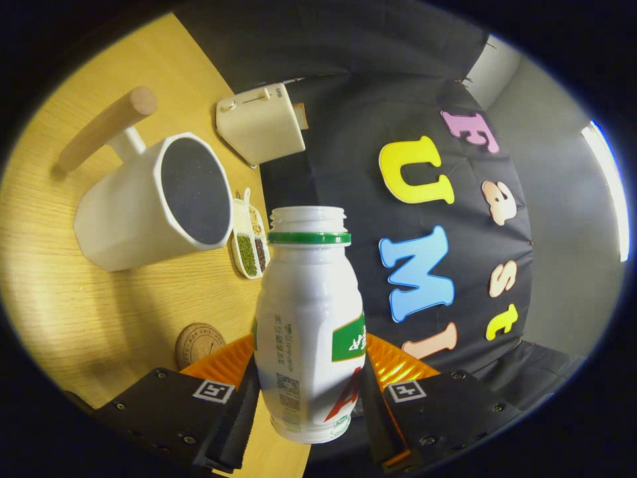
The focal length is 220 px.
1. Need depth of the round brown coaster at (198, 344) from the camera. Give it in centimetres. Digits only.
16
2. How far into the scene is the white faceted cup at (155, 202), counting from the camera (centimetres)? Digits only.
7
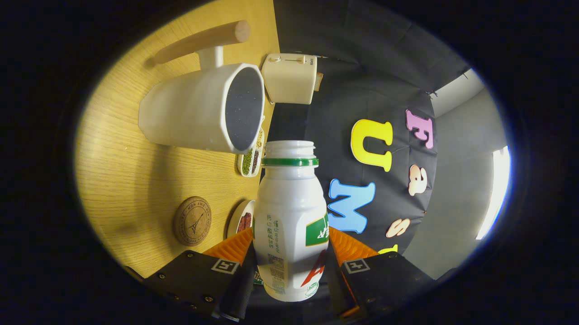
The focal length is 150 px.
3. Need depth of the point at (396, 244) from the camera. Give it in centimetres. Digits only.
71
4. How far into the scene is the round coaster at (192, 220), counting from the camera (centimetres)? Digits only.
16
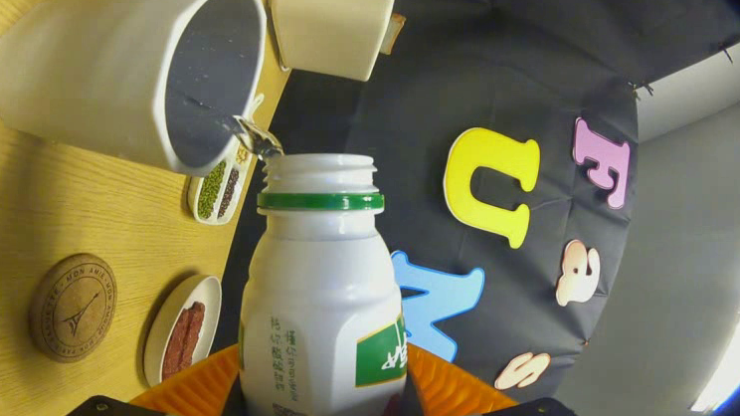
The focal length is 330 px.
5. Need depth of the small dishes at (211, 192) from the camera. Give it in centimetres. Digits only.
31
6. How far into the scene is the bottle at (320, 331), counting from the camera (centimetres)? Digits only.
8
